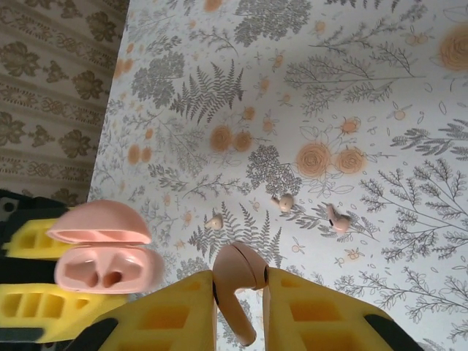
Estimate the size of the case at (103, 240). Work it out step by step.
Physical size ≈ 4.2 cm
Opposite edges: (97, 200), (112, 293)
Size in the image = sqrt((112 - 97)^2 + (293 - 200)^2) = 94 px
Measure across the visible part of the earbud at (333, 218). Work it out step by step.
Physical size ≈ 2.8 cm
Opposite edges: (326, 212), (347, 230)
Size in the image = sqrt((347 - 326)^2 + (230 - 212)^2) = 28 px
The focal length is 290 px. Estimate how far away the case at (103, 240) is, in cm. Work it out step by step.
Depth = focal length * physical size / size in the image = 290 * 4.2 / 94 = 13.0 cm
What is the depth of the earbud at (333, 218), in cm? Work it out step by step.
Depth = focal length * physical size / size in the image = 290 * 2.8 / 28 = 29.0 cm
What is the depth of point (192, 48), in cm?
48.5
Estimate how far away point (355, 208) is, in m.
0.30
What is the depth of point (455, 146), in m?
0.25
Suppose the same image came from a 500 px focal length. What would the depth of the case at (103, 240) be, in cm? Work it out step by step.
Depth = focal length * physical size / size in the image = 500 * 4.2 / 94 = 22.3 cm
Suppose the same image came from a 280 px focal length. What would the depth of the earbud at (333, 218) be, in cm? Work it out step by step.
Depth = focal length * physical size / size in the image = 280 * 2.8 / 28 = 28.0 cm
